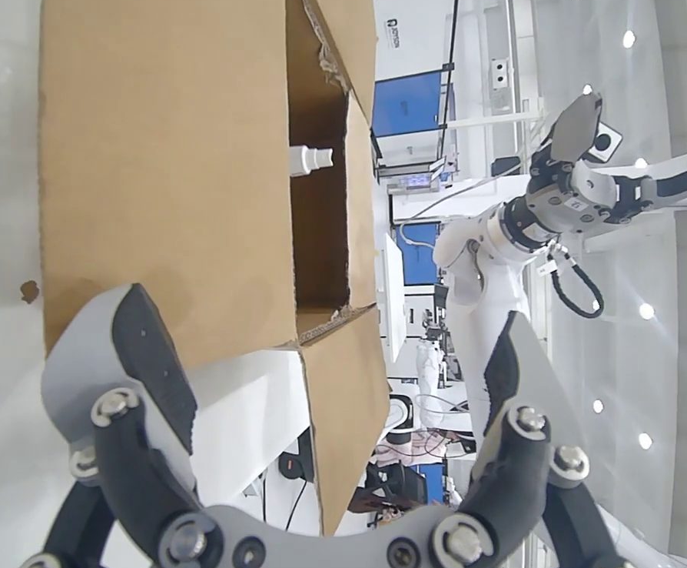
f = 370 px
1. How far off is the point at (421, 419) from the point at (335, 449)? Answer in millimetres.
1771 millimetres
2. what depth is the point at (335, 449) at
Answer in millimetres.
237 millimetres
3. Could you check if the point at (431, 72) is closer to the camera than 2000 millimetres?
no
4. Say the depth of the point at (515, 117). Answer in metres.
6.559 metres
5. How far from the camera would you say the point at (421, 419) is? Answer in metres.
1.860 metres
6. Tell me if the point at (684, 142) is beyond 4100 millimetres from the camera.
yes
